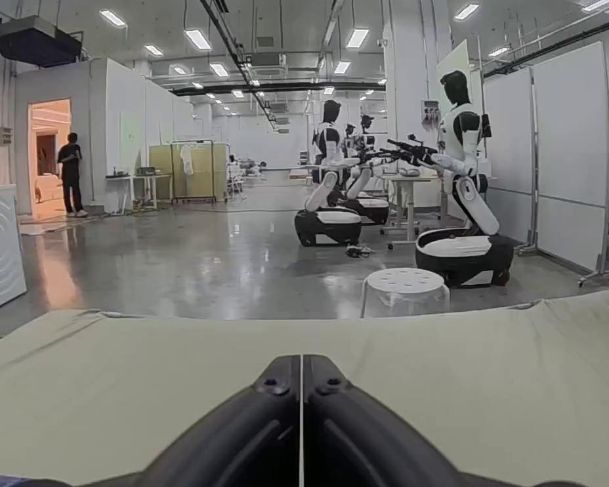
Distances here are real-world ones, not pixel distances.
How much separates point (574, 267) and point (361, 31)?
5.861m

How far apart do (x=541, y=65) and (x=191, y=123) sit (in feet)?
23.067

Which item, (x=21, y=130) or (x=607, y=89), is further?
(x=21, y=130)

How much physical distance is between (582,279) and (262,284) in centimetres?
245.5

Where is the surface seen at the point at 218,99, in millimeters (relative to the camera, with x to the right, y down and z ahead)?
(-1921, -3156, 7667)

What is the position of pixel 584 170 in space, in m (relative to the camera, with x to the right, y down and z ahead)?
(2.207, -0.504, 2.363)

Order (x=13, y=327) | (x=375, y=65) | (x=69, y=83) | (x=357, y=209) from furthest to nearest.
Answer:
(x=375, y=65), (x=69, y=83), (x=357, y=209), (x=13, y=327)

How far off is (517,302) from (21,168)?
8390 millimetres

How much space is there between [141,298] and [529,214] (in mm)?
3493

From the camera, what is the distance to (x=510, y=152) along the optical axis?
3433 millimetres

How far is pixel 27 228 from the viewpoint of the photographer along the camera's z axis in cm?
503.0

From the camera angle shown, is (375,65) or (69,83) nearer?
(69,83)

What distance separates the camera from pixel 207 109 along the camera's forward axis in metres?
7.682

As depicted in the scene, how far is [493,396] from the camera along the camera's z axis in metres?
0.654

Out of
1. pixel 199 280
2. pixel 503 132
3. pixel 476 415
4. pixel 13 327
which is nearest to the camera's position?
pixel 476 415

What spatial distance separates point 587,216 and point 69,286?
4.179 meters

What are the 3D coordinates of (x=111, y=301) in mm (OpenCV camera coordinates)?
(-1370, 446, 2430)

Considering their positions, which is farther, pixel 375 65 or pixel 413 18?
pixel 375 65

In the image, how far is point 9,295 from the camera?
2.161 metres

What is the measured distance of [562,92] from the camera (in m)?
2.485

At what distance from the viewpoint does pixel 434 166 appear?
2.382 m

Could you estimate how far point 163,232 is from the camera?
5.057 meters

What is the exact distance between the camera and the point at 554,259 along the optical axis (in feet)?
9.435
